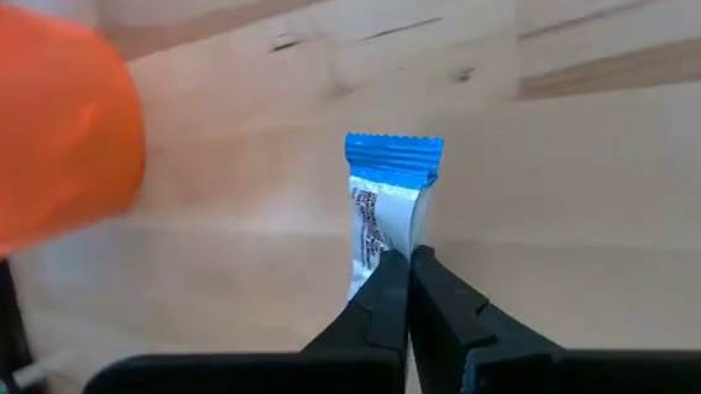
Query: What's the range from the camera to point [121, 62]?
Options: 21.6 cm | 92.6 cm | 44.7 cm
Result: 21.6 cm
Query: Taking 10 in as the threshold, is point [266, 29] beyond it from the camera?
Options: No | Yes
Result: No
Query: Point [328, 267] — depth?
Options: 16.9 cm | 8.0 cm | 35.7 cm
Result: 16.9 cm
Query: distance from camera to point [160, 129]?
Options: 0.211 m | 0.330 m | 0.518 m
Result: 0.211 m
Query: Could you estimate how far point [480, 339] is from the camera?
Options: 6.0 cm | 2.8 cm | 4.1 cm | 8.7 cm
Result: 6.0 cm
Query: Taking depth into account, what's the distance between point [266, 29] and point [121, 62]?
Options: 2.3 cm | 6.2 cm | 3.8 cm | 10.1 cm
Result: 10.1 cm
